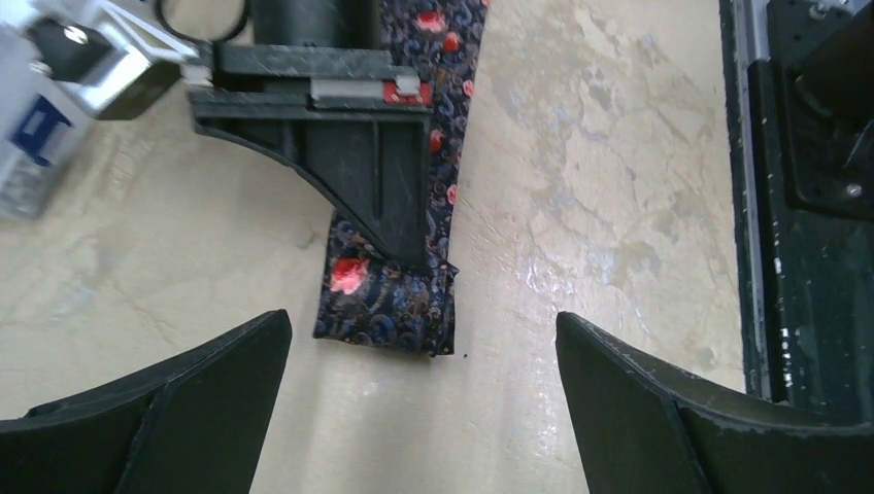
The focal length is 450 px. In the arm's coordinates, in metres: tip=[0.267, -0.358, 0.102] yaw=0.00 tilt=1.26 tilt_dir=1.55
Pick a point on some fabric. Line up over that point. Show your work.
Fabric: pixel (387, 304)
Spot straight below the gripper: (411, 366)
Error right in the image ≈ -0.013 m
Error up in the image ≈ 0.023 m
Image right, in the arm's axes = (cos(yaw), sin(yaw)) = (cos(0.00), sin(0.00)) = (1.000, 0.000)
Image up, in the arm's axes = (-sin(yaw), cos(yaw)) = (0.000, 1.000)
Move = error right * image right + error up * image up = -0.013 * (1.000, 0.000) + 0.023 * (0.000, 1.000) = (-0.013, 0.023) m
Goal = tip + move = (0.267, -0.358) + (-0.013, 0.023) = (0.254, -0.335) m
Length of the move = sqrt((-0.013)^2 + 0.023^2) = 0.026 m
Lined up to begin with (within 0.02 m)? 0.026 >= 0.02, so no
